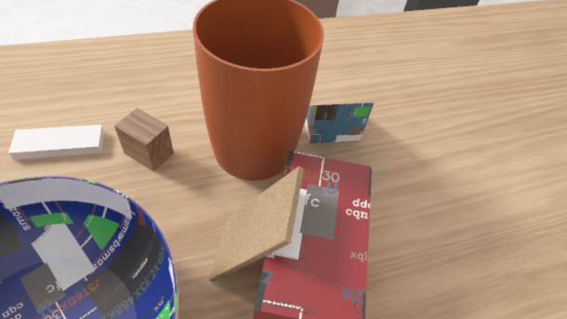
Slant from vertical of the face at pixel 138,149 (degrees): 0°
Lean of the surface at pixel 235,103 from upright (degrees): 1°
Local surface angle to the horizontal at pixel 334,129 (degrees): 90°
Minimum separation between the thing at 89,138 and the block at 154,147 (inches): 0.7 inches
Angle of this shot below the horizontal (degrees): 53°
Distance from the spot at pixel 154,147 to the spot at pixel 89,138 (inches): 2.6 inches
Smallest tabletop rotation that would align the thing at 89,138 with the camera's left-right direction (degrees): 10°
